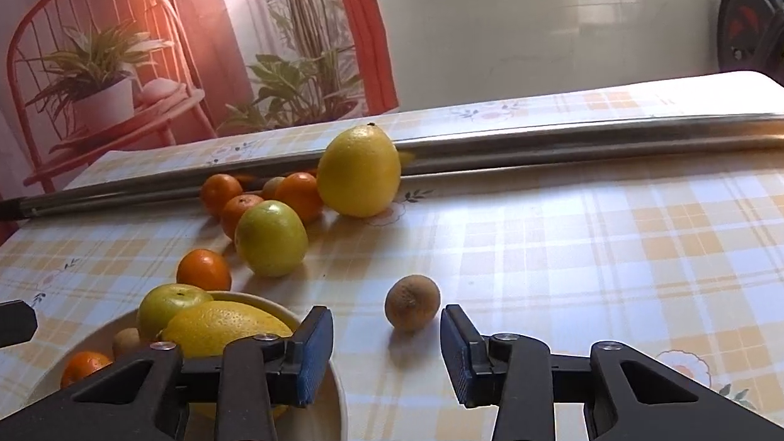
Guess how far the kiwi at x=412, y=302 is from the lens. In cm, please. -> 22 cm
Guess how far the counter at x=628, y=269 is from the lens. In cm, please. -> 22 cm
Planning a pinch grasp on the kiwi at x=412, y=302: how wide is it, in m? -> 0.03 m
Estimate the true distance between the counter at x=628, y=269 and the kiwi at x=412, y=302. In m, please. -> 0.12 m
